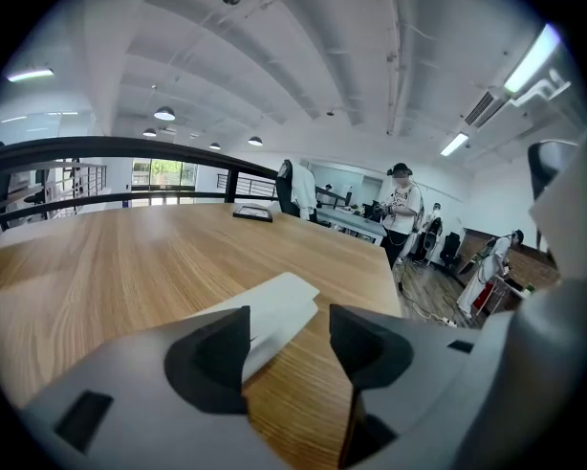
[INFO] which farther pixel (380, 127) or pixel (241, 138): Pixel (241, 138)
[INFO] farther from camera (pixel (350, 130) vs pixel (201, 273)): Pixel (350, 130)
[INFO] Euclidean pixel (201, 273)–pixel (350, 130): 5.18 meters
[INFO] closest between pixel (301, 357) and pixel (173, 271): Pixel (301, 357)
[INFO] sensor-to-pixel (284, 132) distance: 4.61 meters
